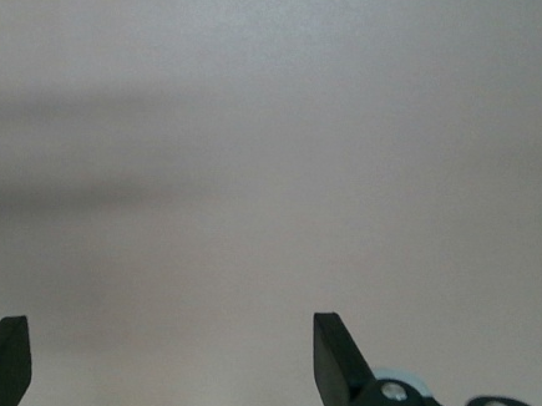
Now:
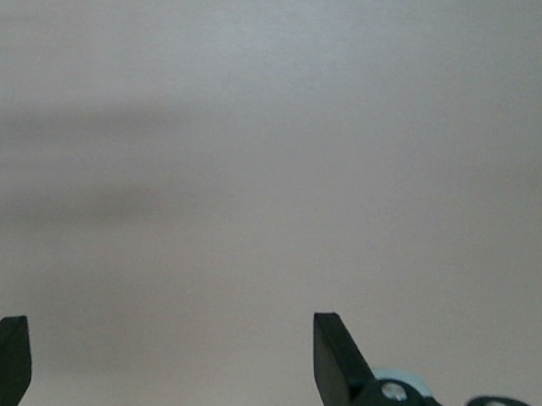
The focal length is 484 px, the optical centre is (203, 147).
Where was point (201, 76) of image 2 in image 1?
[176, 52]
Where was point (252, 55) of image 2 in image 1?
[228, 29]
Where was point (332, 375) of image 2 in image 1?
on the gripper
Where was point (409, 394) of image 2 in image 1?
on the gripper
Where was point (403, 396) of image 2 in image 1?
on the gripper
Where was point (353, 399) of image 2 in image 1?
on the gripper
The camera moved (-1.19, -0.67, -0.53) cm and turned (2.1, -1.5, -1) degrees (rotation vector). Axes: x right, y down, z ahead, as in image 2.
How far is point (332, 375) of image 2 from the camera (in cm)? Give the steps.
Same point in image 1: it moves with the camera, so can't triangulate
Depth by eye ≈ 12.7 cm
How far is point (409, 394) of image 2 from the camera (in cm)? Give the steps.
Same point in image 1: it moves with the camera, so can't triangulate
Depth by eye ≈ 10.2 cm
